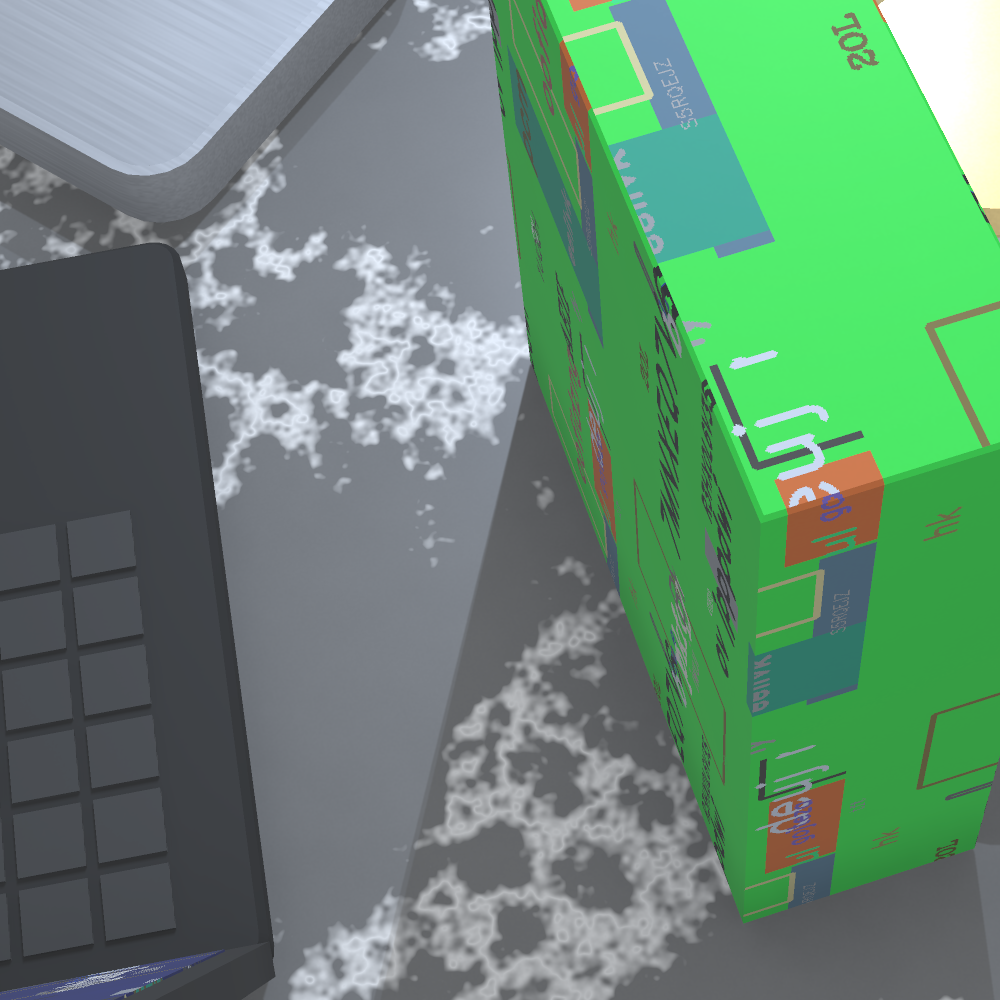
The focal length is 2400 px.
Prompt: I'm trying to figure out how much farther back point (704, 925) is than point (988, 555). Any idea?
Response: 13.2 cm

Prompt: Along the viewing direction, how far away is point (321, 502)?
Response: 61.4 cm

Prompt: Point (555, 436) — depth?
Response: 61.8 cm

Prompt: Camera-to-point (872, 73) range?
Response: 42.5 cm

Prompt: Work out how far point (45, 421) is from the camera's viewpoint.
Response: 61.8 cm

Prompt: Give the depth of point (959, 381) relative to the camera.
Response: 39.3 cm

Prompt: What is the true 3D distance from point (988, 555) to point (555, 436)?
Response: 21.2 cm

